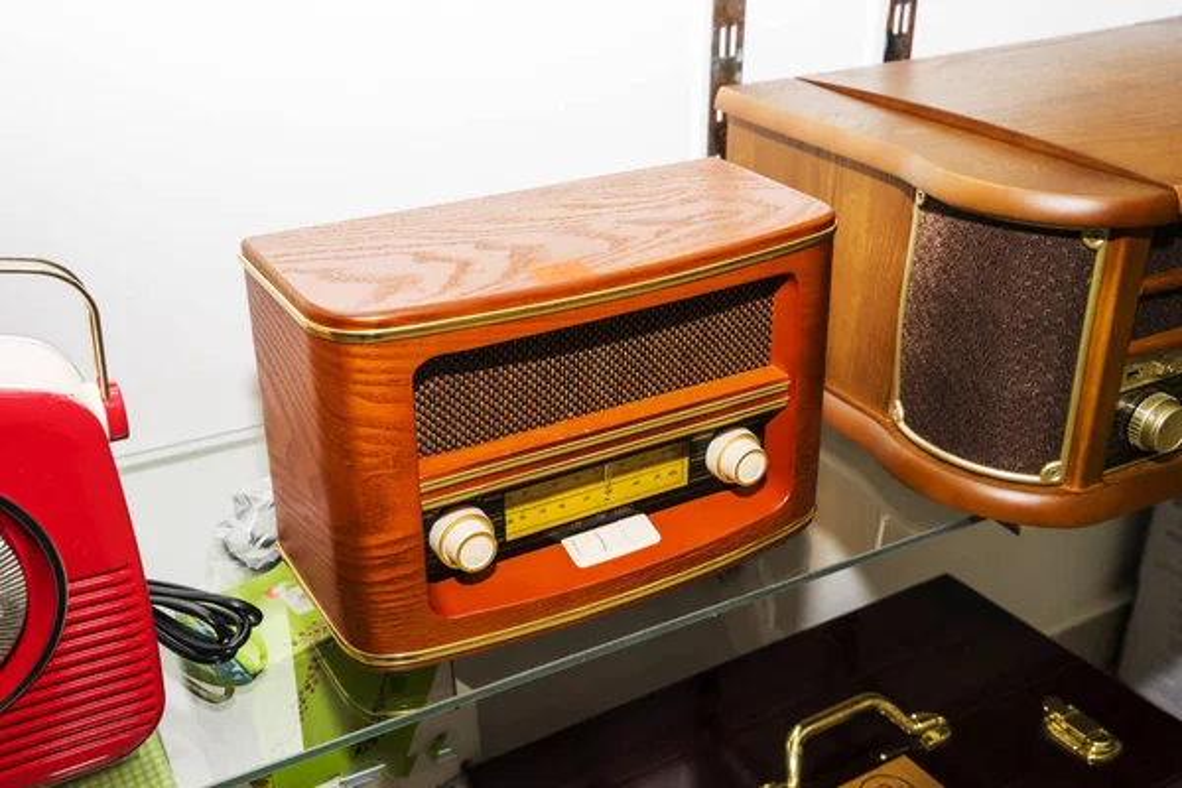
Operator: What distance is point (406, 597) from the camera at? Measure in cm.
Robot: approximately 92.6 cm
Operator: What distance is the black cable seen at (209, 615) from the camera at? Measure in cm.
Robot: approximately 100.2 cm
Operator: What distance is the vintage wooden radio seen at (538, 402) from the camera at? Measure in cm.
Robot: approximately 93.9 cm
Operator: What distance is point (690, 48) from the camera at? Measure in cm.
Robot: approximately 122.2 cm
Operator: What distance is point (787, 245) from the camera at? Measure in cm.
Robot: approximately 95.9 cm
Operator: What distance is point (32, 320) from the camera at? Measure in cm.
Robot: approximately 105.1 cm
